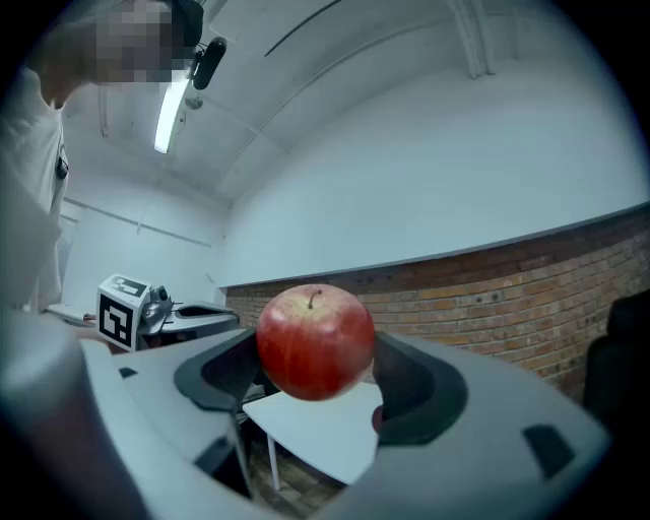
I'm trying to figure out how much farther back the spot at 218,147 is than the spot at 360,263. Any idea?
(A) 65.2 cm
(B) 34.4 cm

(A) 65.2 cm

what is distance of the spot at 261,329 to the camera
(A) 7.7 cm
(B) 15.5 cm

(A) 7.7 cm

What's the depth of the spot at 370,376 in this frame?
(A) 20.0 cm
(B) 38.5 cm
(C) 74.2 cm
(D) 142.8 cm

(C) 74.2 cm

